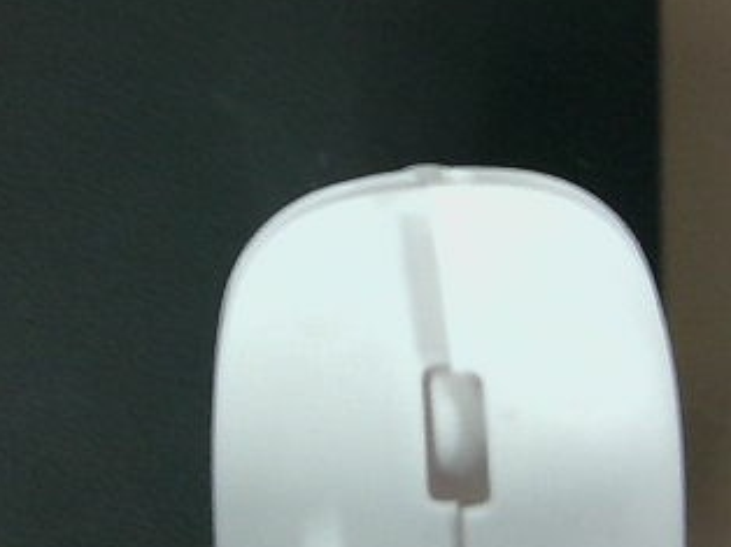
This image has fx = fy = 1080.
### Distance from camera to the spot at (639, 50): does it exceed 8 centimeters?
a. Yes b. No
a

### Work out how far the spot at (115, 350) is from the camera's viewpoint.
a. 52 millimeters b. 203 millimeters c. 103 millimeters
b

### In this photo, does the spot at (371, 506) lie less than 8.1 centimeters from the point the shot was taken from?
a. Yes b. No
b

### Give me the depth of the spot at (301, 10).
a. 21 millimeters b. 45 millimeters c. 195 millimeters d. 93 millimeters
c

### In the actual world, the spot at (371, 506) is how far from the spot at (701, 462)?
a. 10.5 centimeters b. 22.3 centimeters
a

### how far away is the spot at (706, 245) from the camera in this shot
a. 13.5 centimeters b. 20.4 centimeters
b

